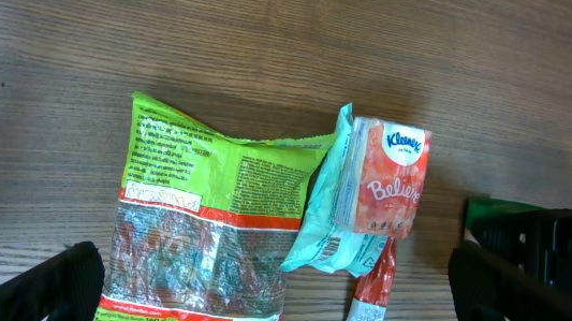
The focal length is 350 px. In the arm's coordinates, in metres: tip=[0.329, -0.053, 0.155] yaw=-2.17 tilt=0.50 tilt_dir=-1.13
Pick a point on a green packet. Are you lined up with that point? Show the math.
Green packet: at (214, 189)
Where the gripper would land: (220, 180)
Error right in the picture ~ -0.003 m
Error up in the picture ~ -0.006 m
Picture right, in the arm's axes = (cos(yaw), sin(yaw)) = (cos(-2.17), sin(-2.17)) = (-0.564, -0.826)
Picture up, in the arm's axes = (-sin(yaw), cos(yaw)) = (0.826, -0.564)
Move = error right * picture right + error up * picture up = -0.003 * (-0.564, -0.826) + (-0.006) * (0.826, -0.564) = (-0.003, 0.006) m
Goal = tip + move = (0.329, -0.053) + (-0.003, 0.006) = (0.326, -0.047) m
Distance to move = sqrt((-0.003)**2 + 0.006**2) = 0.007 m
Lined up (within 0.02 m)? 0.007 < 0.02, so yes
